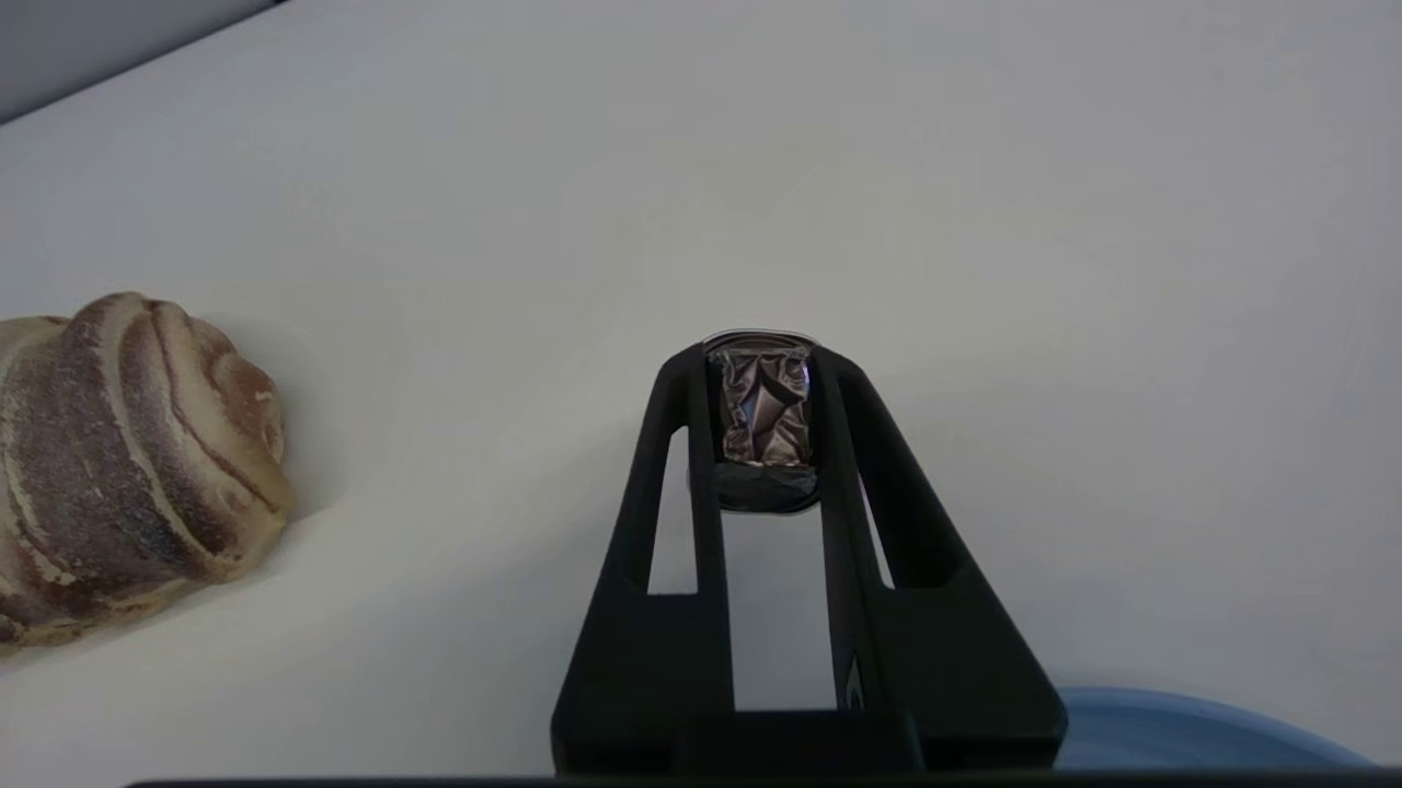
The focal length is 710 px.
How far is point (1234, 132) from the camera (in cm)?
17.5
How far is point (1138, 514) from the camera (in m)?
0.16
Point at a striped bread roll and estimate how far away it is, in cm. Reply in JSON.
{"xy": [125, 465], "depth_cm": 14.1}
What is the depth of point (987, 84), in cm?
18.1
